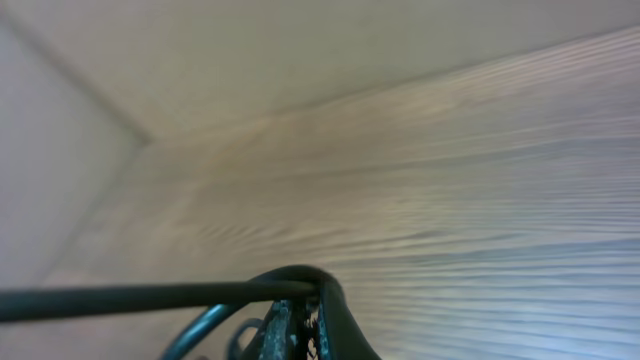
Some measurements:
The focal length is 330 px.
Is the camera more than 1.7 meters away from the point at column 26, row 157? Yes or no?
No
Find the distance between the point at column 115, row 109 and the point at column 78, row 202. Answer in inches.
Approximately 9.9 inches.
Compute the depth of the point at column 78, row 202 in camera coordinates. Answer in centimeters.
79.1 centimeters or so.
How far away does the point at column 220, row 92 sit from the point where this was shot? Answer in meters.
I'd say 0.650 meters.
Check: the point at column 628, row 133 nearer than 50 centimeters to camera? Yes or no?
Yes
